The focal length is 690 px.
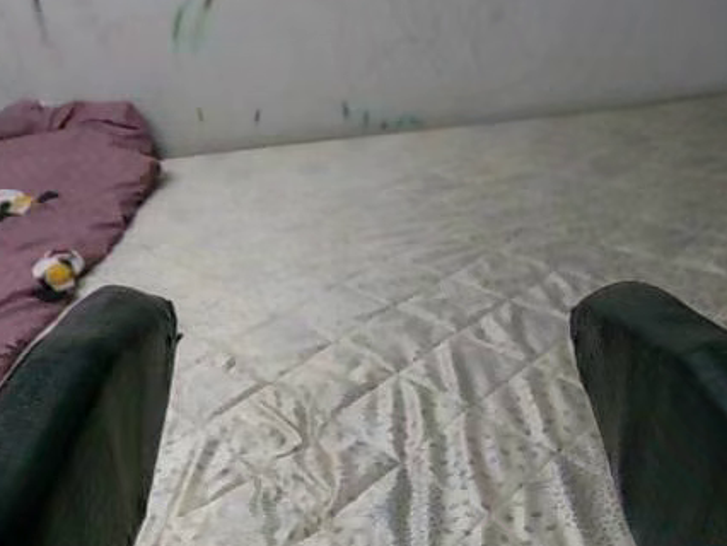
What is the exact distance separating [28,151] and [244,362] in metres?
0.810

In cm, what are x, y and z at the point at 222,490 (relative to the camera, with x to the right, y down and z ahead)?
(-12.6, 19.5, 62.0)

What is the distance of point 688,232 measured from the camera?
929 millimetres

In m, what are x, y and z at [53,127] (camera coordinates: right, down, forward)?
(-0.627, -0.295, 1.372)

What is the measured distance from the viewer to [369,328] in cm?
81.5

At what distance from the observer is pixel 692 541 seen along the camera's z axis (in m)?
0.077

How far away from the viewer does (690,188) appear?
3.403 feet

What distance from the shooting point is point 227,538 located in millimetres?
574

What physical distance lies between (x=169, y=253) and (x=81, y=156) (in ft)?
1.265

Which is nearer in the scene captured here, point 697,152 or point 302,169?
point 697,152

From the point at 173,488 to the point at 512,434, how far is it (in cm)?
31.4

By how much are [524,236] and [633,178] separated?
25.4 centimetres

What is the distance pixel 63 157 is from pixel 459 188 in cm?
74.5

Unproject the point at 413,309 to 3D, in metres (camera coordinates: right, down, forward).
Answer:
(0.060, 0.044, 0.840)

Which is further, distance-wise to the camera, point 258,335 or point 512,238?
point 512,238

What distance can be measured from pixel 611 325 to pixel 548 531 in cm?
50.1

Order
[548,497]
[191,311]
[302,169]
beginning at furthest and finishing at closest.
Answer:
[302,169] > [191,311] > [548,497]

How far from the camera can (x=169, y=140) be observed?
1.456 m

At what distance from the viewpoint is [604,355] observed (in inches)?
3.92

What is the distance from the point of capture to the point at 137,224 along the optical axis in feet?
3.828

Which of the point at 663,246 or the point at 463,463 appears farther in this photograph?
the point at 663,246

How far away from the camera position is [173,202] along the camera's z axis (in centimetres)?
123.1

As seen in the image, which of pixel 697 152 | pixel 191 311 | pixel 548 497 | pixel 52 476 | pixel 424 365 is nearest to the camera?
pixel 52 476
